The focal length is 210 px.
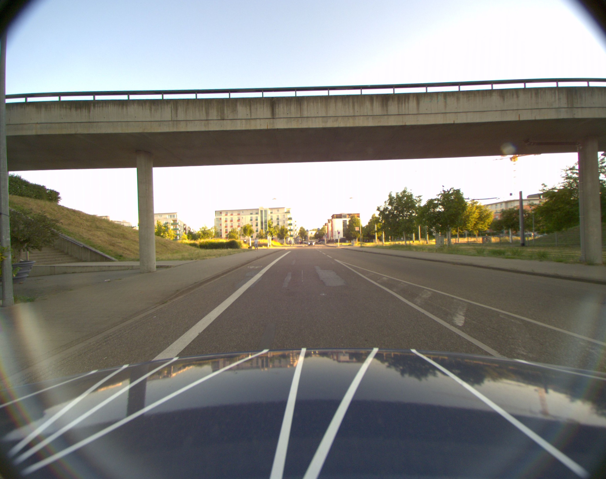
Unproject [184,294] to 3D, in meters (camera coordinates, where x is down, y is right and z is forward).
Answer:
(1.57, -3.54, 6.30)

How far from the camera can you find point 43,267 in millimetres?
11258

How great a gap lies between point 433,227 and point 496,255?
276 inches

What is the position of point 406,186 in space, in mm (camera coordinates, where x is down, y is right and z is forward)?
(-6857, 12691, 26353)

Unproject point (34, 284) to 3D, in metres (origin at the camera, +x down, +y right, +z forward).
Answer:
(1.71, -10.75, 8.50)

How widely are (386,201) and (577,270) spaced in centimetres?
2001

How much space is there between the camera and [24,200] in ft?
57.0

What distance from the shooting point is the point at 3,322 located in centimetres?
439

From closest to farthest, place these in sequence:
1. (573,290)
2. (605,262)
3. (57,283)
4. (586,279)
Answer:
(573,290)
(586,279)
(57,283)
(605,262)

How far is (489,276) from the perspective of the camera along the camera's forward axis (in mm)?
8806

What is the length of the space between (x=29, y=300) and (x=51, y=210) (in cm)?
1887

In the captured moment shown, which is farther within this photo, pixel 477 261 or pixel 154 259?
pixel 477 261

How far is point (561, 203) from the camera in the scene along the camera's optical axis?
2181 centimetres

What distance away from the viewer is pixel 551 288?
21.7ft

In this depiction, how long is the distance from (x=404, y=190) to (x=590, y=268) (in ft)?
62.2

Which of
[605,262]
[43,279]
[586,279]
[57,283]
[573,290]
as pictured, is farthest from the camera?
[605,262]

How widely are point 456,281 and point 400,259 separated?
8143 mm

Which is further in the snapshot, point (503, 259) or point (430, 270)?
point (503, 259)

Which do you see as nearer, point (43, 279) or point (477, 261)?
point (43, 279)

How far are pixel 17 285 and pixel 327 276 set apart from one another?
12.2m

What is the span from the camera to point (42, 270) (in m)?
11.1

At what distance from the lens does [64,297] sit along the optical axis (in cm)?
620

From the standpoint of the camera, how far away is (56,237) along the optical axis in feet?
29.8
